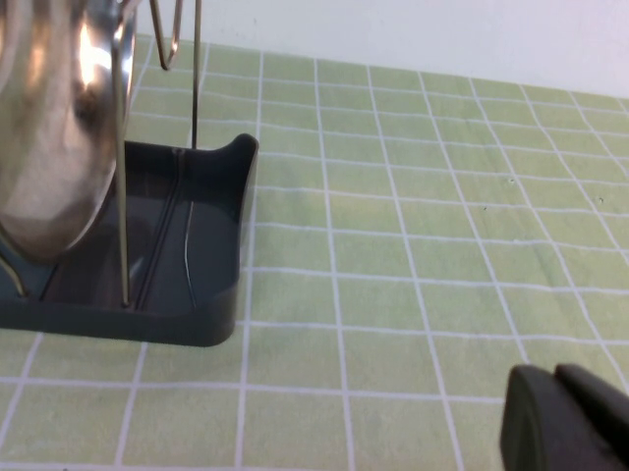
Q1. How far does the camera sit from the spot at x=205, y=358 in cm?
A1. 31.6 centimeters

Q2. The spot at x=590, y=128 or the spot at x=24, y=389, farther from camera?
A2. the spot at x=590, y=128

Q3. Identify the one closer to the camera: the spot at x=620, y=57 or the spot at x=305, y=263.
A3. the spot at x=305, y=263

Q4. What is the distance between the spot at x=305, y=263 and the spot at x=24, y=389, measured point to point in cm?
A4. 17.3 centimeters

Q5. Check: the spot at x=626, y=300 nearer than 30 centimeters to camera? True or false?
A5. false

